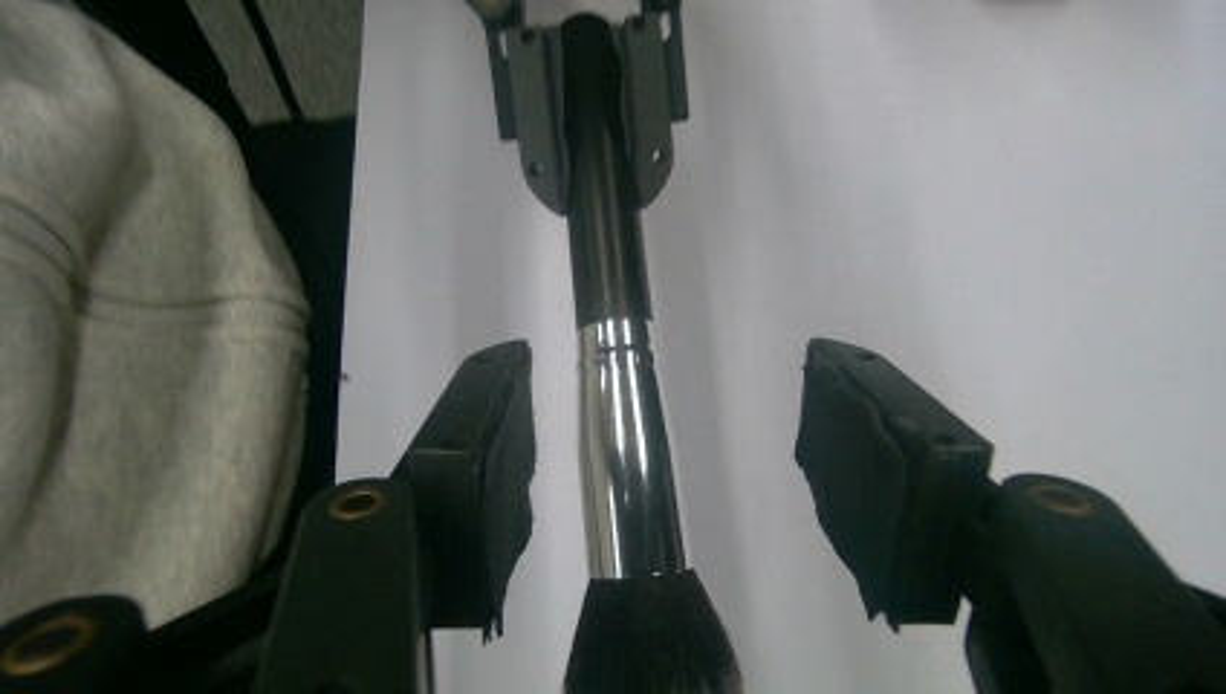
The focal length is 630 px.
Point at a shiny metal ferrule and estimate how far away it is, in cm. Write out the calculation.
Location: (631, 513)
Endpoints: (603, 323), (639, 572)
Apparent size = sqrt((639 - 603)**2 + (572 - 323)**2) = 252 px
True size ~ 4.8 cm
Depth = focal length * true size / apparent size = 630 * 4.8 / 252 = 12.0 cm
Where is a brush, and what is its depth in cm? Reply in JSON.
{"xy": [652, 646], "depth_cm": 9.5}
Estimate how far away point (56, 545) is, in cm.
21.4
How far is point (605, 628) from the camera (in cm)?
9.9
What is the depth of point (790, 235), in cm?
23.6
